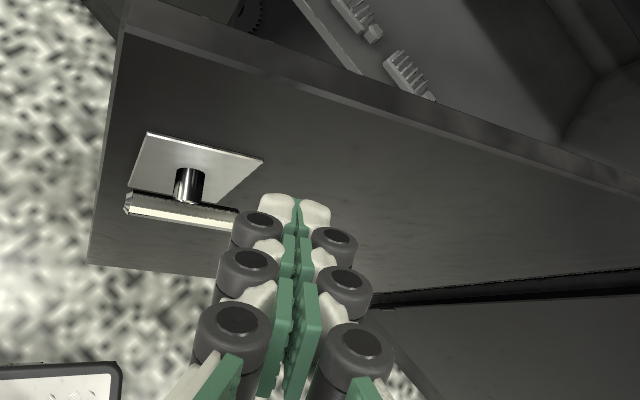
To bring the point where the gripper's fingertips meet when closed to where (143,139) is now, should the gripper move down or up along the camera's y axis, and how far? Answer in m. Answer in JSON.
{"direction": "up", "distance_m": 0.049}

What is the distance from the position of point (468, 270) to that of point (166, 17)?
52.8cm

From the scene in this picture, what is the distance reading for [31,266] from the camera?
0.859m

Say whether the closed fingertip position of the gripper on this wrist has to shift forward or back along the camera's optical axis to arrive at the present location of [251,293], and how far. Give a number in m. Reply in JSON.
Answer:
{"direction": "back", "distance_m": 0.047}

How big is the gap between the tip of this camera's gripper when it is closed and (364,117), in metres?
0.086

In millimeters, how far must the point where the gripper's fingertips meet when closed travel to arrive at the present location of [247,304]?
55

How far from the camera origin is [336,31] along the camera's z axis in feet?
2.257

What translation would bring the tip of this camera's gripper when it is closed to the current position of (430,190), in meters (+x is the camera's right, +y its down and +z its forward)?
(0.084, -0.022, 0.150)

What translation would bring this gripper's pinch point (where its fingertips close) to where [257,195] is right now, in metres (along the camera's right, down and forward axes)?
(-0.037, -0.019, 0.185)

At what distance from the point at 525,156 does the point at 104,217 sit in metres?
0.374

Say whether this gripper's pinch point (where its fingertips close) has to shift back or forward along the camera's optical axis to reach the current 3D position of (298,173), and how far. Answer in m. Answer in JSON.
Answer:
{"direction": "forward", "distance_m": 0.135}

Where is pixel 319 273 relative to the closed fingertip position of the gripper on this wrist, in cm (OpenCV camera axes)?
(1.0, 0.3, -3.4)

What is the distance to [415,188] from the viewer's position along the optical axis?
29.7 cm

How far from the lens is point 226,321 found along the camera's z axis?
8.7cm

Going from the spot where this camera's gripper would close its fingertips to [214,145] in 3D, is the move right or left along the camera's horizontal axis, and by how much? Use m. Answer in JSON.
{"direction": "left", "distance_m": 0.049}

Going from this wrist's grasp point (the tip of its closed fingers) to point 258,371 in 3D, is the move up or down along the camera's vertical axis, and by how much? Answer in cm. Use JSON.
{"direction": "down", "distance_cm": 1.9}

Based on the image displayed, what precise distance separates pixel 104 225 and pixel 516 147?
0.404 meters

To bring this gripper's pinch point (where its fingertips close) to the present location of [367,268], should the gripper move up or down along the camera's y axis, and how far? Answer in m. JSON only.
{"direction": "down", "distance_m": 0.082}

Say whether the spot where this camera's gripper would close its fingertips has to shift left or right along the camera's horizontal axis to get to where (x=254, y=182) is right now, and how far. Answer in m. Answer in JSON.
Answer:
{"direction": "left", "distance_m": 0.035}

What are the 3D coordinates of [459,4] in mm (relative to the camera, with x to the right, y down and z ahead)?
(267, -375, 852)
